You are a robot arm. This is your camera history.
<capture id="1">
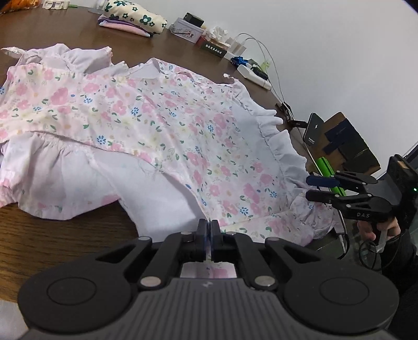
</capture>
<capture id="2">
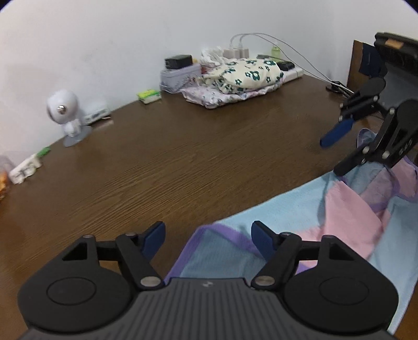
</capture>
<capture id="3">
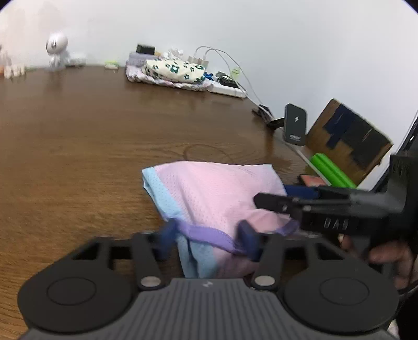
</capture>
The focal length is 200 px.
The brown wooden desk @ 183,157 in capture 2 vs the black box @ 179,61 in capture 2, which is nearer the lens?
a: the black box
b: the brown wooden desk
b: the brown wooden desk
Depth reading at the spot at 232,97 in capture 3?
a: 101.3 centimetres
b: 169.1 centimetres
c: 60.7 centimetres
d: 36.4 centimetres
c: 60.7 centimetres
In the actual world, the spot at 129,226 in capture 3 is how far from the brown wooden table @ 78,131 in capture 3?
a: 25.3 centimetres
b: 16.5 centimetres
b: 16.5 centimetres
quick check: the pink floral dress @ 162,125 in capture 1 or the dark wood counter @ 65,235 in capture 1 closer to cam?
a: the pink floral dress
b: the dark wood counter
b: the dark wood counter
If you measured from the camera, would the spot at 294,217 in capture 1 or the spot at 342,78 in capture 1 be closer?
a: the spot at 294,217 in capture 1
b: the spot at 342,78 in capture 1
a: the spot at 294,217 in capture 1
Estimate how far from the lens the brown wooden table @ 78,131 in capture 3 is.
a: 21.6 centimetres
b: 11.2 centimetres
a: 21.6 centimetres
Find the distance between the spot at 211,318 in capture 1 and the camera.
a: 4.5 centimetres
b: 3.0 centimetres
a: 4.5 centimetres
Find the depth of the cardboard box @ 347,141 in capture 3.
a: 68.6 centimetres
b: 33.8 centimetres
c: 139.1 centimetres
a: 68.6 centimetres
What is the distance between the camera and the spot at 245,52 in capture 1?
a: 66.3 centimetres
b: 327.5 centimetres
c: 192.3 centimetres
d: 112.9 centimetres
a: 66.3 centimetres
